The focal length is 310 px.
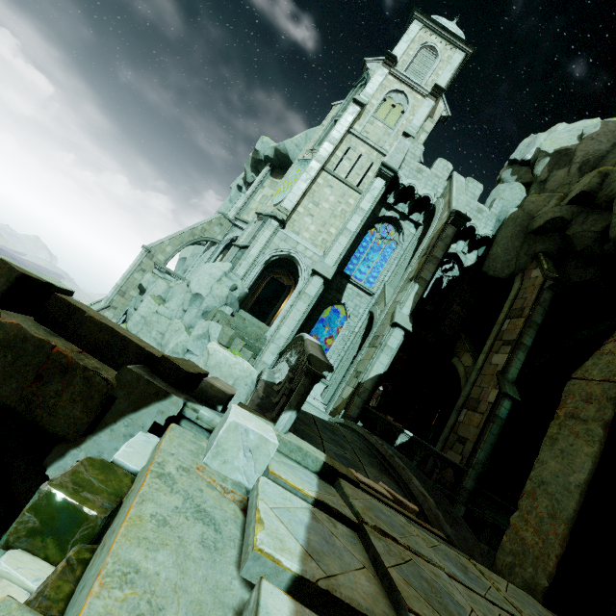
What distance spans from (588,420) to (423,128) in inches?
967

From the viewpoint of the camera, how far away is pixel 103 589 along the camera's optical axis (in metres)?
1.19

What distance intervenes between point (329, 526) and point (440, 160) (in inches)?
918

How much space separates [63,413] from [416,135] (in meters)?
26.1

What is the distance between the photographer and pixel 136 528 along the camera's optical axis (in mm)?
1567

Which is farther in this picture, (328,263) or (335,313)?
(335,313)

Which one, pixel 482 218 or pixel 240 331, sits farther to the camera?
pixel 482 218

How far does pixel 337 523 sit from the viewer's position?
246 cm

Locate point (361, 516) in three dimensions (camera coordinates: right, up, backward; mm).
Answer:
(462, -1801, -2662)

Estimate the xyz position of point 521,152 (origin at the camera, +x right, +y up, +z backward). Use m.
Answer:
(16.74, 12.21, -24.19)

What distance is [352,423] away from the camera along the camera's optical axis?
32.8ft

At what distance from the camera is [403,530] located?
3.00m

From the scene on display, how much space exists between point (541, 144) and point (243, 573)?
2915 centimetres

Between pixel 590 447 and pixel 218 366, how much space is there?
34.5 ft

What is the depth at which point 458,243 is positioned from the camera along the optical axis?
68.7 ft

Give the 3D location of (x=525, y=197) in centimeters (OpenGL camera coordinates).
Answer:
(1423, 722, -2019)

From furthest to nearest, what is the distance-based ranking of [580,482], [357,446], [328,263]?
1. [328,263]
2. [357,446]
3. [580,482]

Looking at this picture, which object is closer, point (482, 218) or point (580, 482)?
point (580, 482)

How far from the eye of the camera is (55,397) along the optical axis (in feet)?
10.2

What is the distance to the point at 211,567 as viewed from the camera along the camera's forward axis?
162 centimetres

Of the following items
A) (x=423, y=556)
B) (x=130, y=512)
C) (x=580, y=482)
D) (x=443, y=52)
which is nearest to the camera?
(x=130, y=512)

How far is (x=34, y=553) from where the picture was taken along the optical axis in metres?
1.86

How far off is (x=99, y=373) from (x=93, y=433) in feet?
1.91
